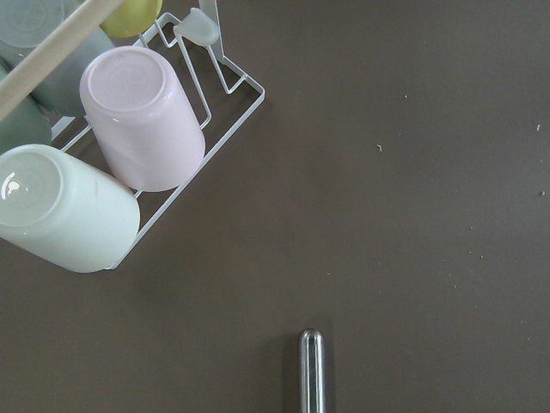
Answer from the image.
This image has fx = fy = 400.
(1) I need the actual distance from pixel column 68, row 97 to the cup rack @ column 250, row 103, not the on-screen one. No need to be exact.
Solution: 18cm
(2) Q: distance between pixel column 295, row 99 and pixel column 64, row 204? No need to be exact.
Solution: 26cm
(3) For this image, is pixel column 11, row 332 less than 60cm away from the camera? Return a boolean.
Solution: true
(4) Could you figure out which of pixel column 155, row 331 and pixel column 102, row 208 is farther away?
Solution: pixel column 155, row 331
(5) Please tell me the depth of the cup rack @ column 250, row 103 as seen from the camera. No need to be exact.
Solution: 41cm
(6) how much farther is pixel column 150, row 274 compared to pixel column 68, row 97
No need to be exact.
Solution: 9cm
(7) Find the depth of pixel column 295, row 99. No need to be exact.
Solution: 41cm
